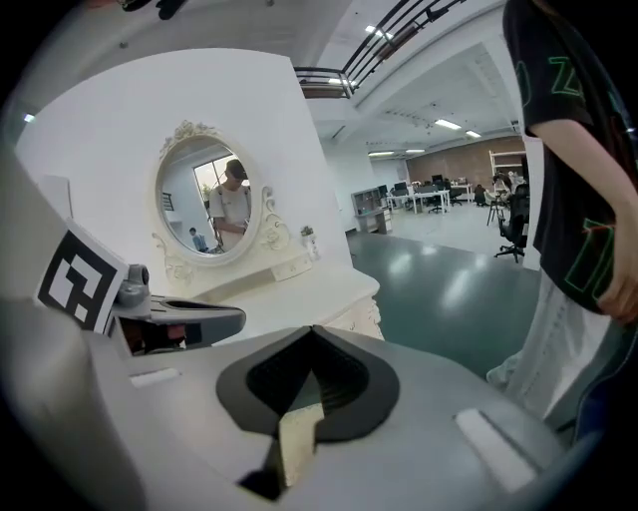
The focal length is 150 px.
Q: Say the depth of the surface at x=431, y=339. I need it in m. Number only.
A: 0.84
Q: Say the depth of the surface at x=183, y=271. I need it in m. Number only.
A: 0.58
Q: Say the depth of the surface at x=286, y=228. I need it in m. Number only.
A: 0.70
Q: Say the depth of the surface at x=427, y=265. I need it in m. Number only.
A: 1.72
Q: Say the depth of the surface at x=451, y=236. I need it in m. Number only.
A: 2.35
Q: Say the depth of the surface at x=389, y=188. I need it in m. Number only.
A: 5.29
Q: Depth reading at the surface at x=420, y=262, in m? Number only.
A: 1.84
